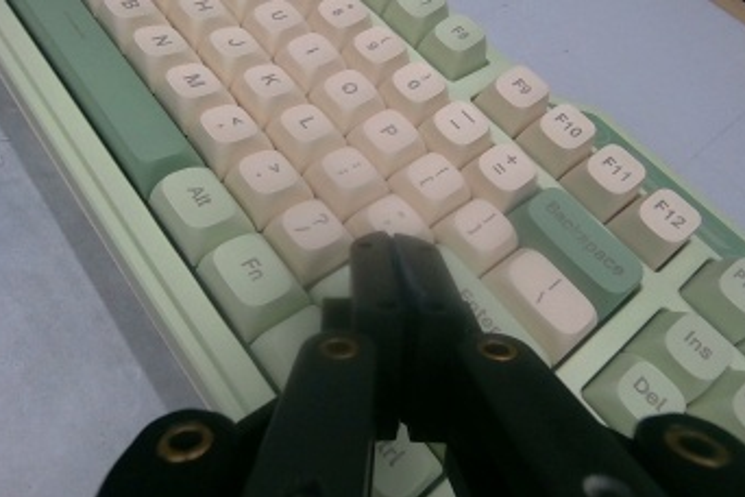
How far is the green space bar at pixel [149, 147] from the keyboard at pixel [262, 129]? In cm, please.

3.1 cm

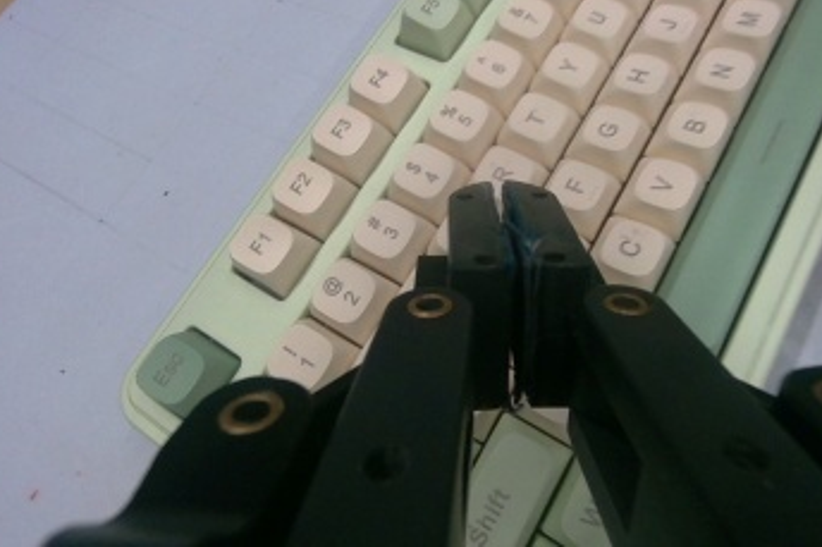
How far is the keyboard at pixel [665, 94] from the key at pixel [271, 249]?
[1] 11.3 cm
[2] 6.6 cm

[1] 11.3 cm

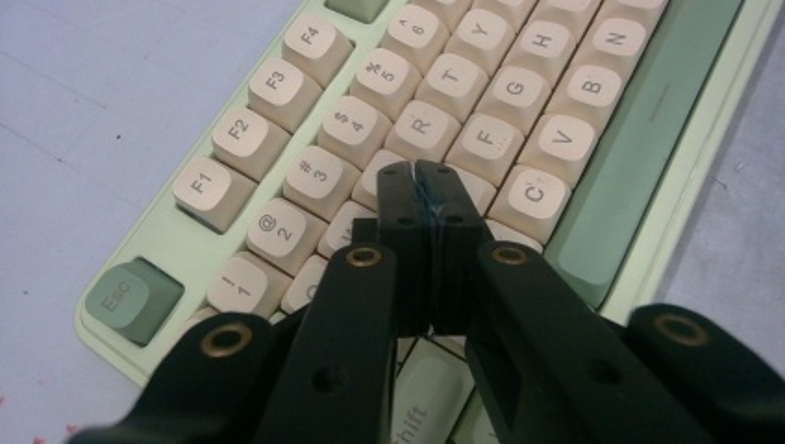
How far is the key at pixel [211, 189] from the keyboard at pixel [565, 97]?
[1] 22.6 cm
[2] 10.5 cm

[2] 10.5 cm

